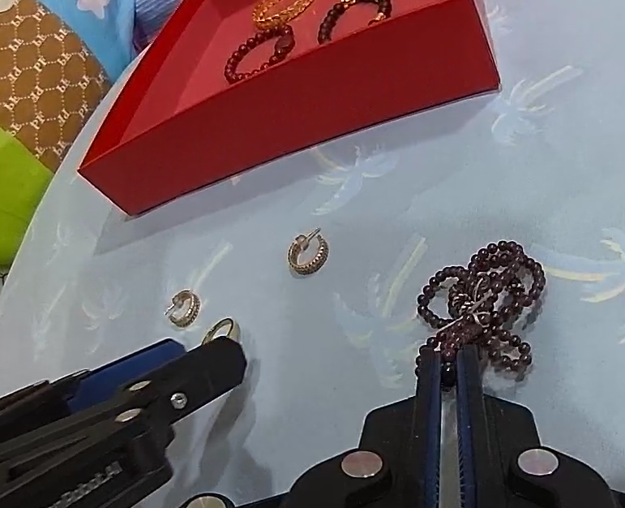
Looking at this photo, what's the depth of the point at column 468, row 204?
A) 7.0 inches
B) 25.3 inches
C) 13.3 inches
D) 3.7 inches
A

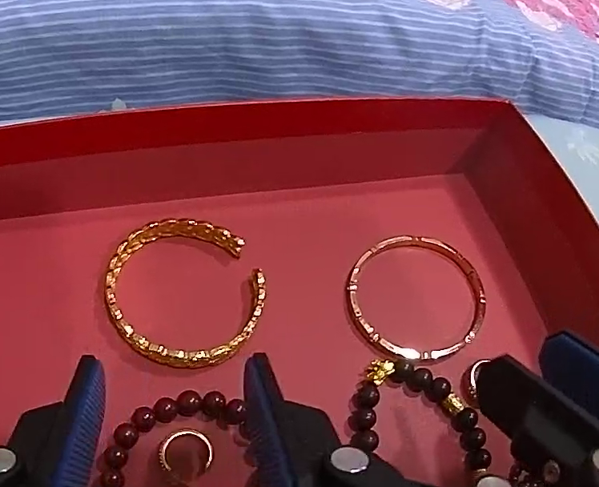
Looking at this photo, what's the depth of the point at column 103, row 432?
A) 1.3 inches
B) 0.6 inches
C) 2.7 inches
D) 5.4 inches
D

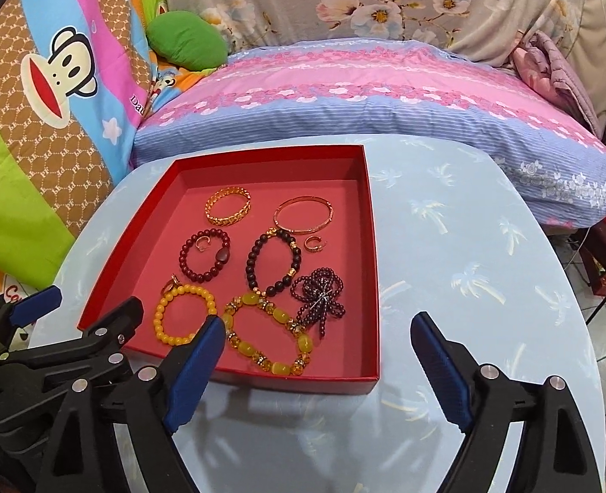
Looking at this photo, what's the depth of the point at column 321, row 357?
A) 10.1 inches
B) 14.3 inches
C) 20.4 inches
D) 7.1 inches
D

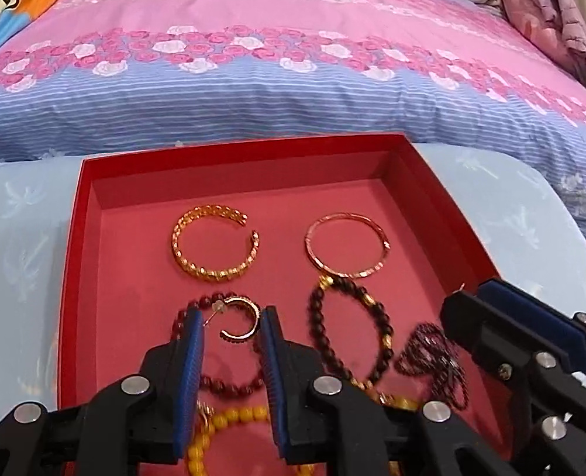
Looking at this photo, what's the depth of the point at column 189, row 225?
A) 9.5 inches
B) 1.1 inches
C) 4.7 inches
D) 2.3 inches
A

